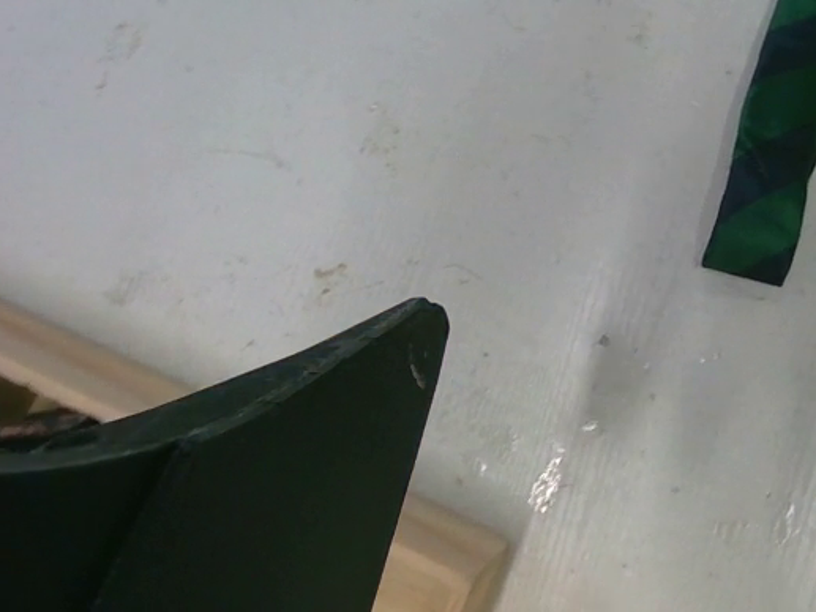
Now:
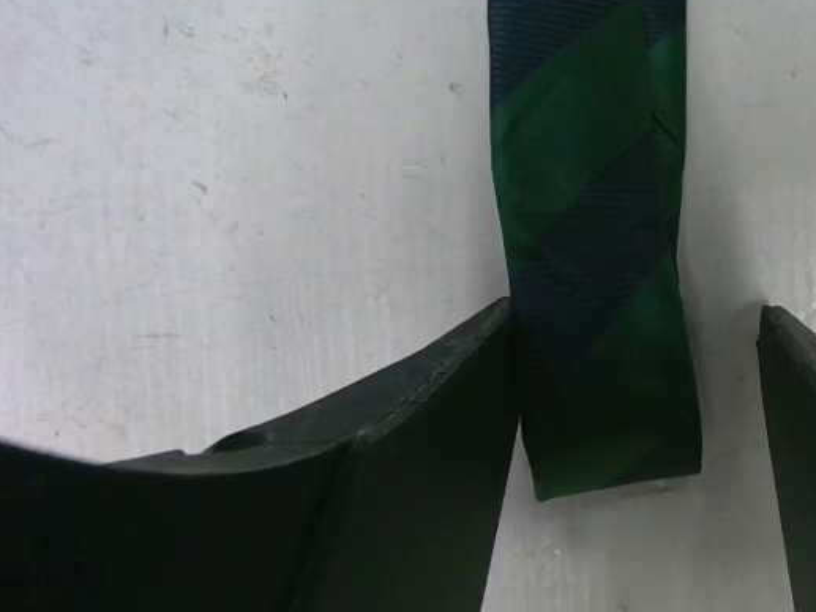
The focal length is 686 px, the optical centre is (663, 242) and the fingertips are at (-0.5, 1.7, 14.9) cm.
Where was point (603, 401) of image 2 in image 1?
[755, 232]
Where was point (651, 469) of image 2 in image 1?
[762, 276]
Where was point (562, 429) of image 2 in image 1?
[732, 238]
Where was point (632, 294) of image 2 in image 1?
[780, 187]
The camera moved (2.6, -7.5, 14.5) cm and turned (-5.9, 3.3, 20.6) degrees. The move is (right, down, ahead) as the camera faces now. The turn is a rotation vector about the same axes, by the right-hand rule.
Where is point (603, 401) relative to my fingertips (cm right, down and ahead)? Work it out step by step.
Match in image 1: (755, 232)
Lens distortion: small
Without the rotation = (755, 232) rotated by (5.9, -3.3, -20.6) degrees = (694, 138)
Parallax in y = 138 − 401 = -263 px
Pixels from centre = 138 − 242 = -104 px
Depth = (focal length × move down − pixels from centre × move ahead) ÷ parallax = (686 × (-7.5) − (-104) × 14.5) ÷ (-263) = (-5145 − (-1508)) ÷ (-263) = -3637 ÷ (-263) = 13.8 cm
Right of the camera = (x − centre x) × depth ÷ focal length = (603 − 663) × 13.8 ÷ 686 = -1.2 cm
Down from the camera = (y − centre y) × depth ÷ focal length = (401 − 242) × 13.8 ÷ 686 = 3.2 cm
From the fingertips = (right, down, depth) − fingertips = (-1.2, 3.2, 13.8) − (-0.5, 1.7, 14.9) = (-0.7, 1.5, -1.1) cm
Is that point where the fingertips would close? yes
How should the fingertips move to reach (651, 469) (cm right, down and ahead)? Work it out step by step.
Match in image 1: (762, 276)
Lens distortion: small
Without the rotation = (762, 276) rotated by (5.9, -3.3, -20.6) degrees = (716, 177)
Parallax in y = 177 − 469 = -292 px
Pixels from centre = 177 − 242 = -65 px
Depth = (focal length × move down − pixels from centre × move ahead) ÷ parallax = (686 × (-7.5) − (-65) × 14.5) ÷ (-292) = (-5145 − (-942.5)) ÷ (-292) = -4202.5 ÷ (-292) = 14.4 cm
Right of the camera = (x − centre x) × depth ÷ focal length = (651 − 663) × 14.4 ÷ 686 = -0.3 cm
Down from the camera = (y − centre y) × depth ÷ focal length = (469 − 242) × 14.4 ÷ 686 = 4.8 cm
From the fingertips = (right, down, depth) − fingertips = (-0.3, 4.8, 14.4) − (-0.5, 1.7, 14.9) = (0.2, 3.1, -0.5) cm
Is that point where the fingertips would close? maybe
